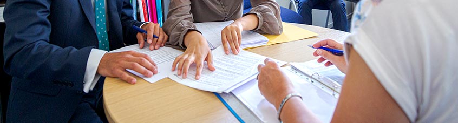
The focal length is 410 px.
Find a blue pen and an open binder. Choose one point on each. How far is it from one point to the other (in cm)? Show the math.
Blue pen: pixel (330, 50), depth ≈ 118.0 cm
Open binder: pixel (320, 75), depth ≈ 109.1 cm
Gap across the image ≈ 8.4 cm
Depth gap = 118.0 - 109.1 = 8.9 cm
Straight-line distance = sqrt(gap across the image^2 + depth gap^2) = sqrt(8.4^2 + 8.9^2) = 12.2 cm
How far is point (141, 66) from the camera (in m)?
1.08
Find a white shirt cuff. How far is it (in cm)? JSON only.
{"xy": [92, 69], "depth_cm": 108.0}
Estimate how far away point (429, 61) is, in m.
0.62
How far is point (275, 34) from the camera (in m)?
1.48
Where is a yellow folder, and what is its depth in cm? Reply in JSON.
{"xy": [289, 34], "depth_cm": 149.3}
